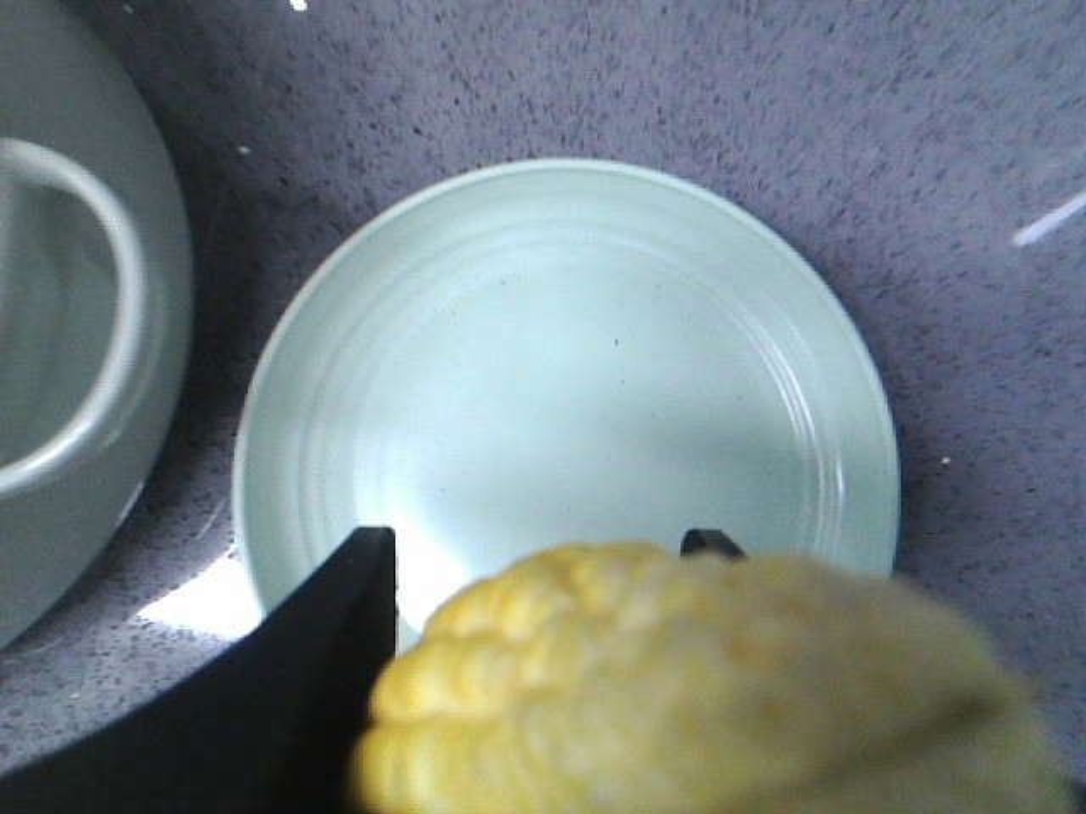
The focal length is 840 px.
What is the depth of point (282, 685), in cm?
7.7
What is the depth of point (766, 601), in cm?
9.4
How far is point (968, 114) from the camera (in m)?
0.300
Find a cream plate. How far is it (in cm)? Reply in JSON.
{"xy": [555, 351], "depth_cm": 27.9}
